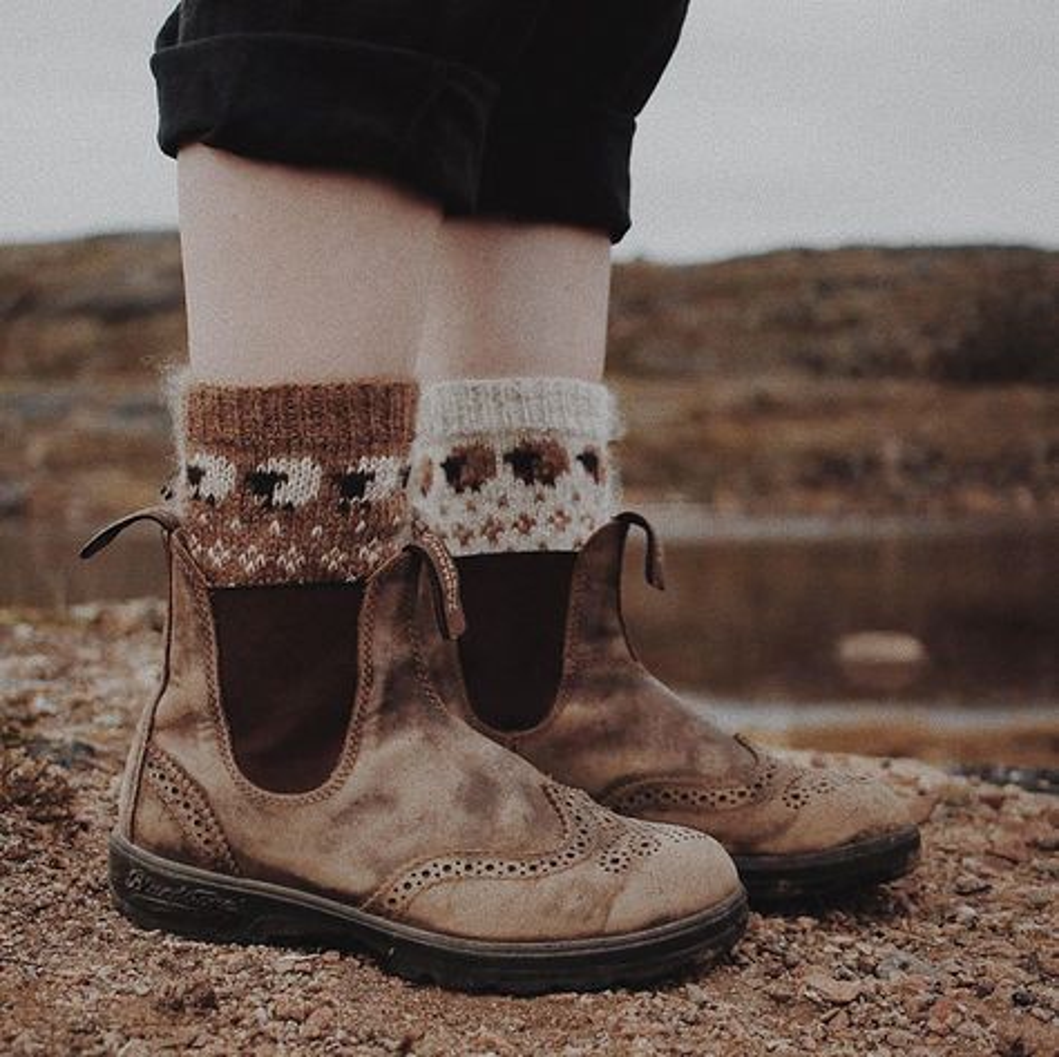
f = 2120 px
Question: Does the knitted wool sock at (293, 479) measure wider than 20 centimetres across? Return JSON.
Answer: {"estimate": false}

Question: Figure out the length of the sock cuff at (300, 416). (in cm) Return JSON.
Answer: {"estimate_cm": 9.9}

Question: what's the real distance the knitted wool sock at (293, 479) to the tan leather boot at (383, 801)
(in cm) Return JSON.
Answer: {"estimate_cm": 14.2}

